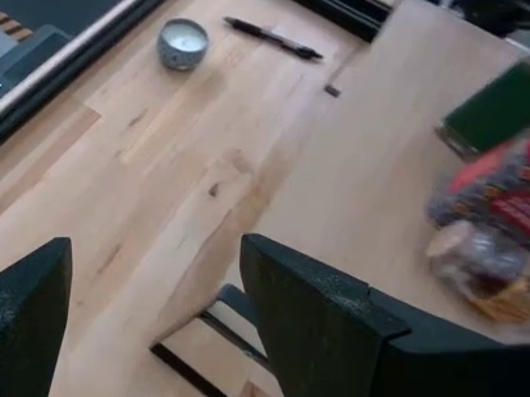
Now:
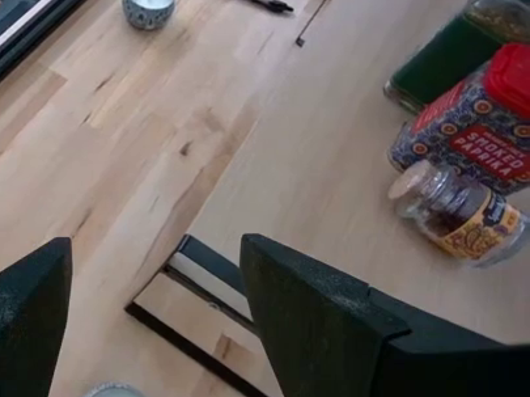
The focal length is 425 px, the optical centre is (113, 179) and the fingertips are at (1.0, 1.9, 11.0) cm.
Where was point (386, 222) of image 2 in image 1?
[422, 280]
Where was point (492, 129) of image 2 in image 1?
out of view
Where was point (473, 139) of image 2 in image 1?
[514, 203]
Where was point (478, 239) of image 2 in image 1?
[520, 305]
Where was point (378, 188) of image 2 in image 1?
[415, 244]
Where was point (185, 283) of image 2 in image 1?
[220, 330]
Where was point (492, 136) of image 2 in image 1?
out of view
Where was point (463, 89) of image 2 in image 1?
[505, 153]
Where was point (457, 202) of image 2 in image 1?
[499, 266]
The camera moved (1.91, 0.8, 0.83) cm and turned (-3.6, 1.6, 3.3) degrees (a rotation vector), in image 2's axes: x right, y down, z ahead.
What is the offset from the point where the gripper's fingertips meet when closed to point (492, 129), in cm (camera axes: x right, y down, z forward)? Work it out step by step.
Same point in image 1: out of view, so can't triangulate
Depth by eye ≈ 23.0 cm
Right of the camera ≈ 20.8 cm
Down from the camera ≈ -2.7 cm
Offset = (right, down, depth) - fingertips = (20.8, -2.7, 23.0) - (1.0, 1.9, 11.0) = (19.8, -4.6, 12.0) cm
Would the fingertips close on that exact spot? no
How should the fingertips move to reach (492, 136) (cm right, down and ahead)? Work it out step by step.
Same point in image 1: out of view, so can't triangulate
Depth by eye ≈ 23.2 cm
Right of the camera ≈ 21.0 cm
Down from the camera ≈ -2.4 cm
Offset = (right, down, depth) - fingertips = (21.0, -2.4, 23.2) - (1.0, 1.9, 11.0) = (20.0, -4.3, 12.2) cm
Would the fingertips close on that exact spot? no
